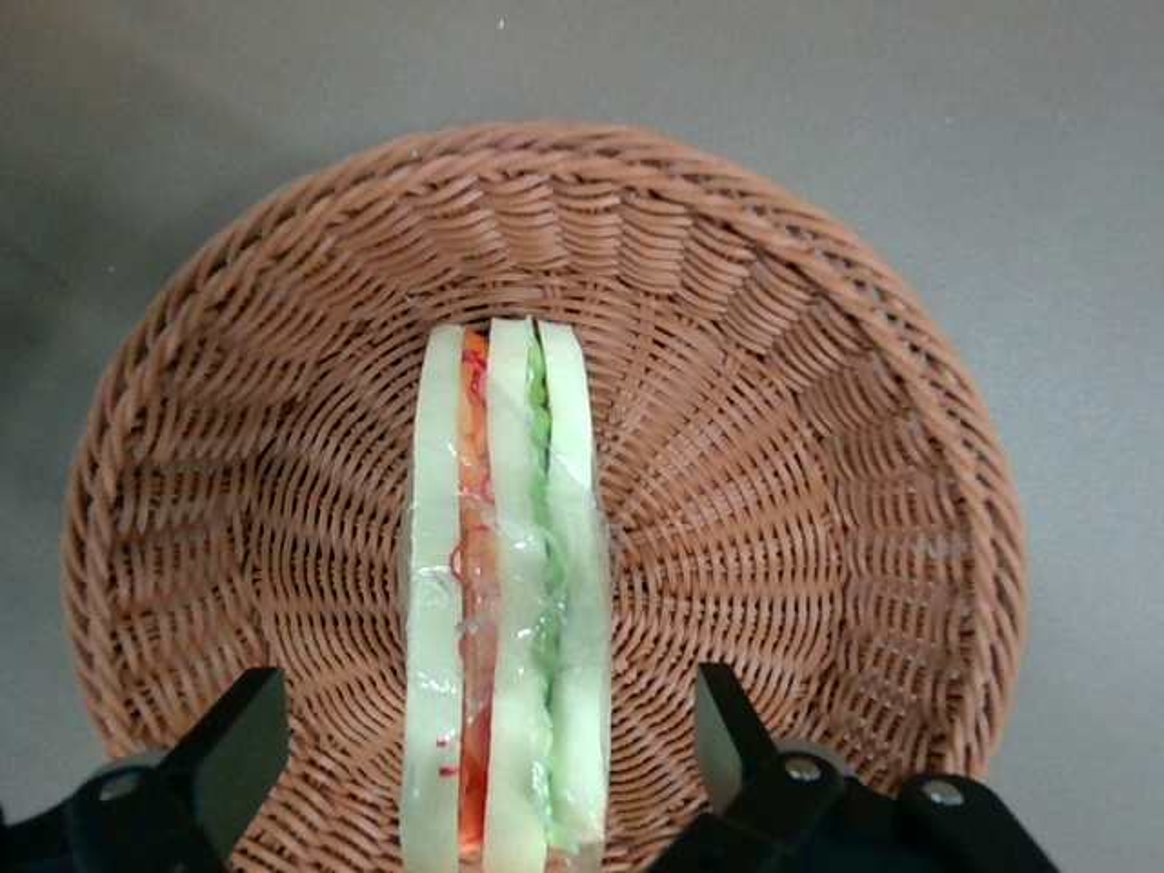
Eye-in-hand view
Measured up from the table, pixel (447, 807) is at 124 mm.
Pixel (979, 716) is 58 mm above the table.
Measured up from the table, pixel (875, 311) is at 58 mm.
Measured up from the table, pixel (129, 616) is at 44 mm.
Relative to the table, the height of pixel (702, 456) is 18 mm.
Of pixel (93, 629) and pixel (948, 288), pixel (93, 629) is higher.
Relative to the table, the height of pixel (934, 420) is 62 mm.
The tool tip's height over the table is 104 mm.
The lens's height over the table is 256 mm.
